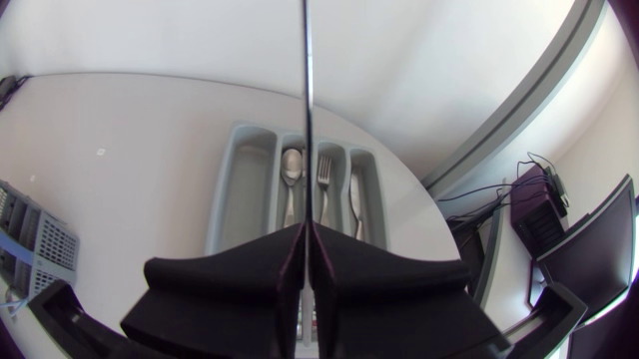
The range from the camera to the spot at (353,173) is 46.8 cm.
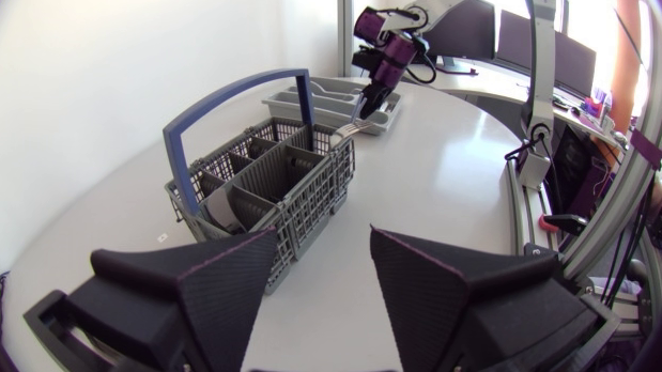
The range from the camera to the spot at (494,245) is 31.2 cm.
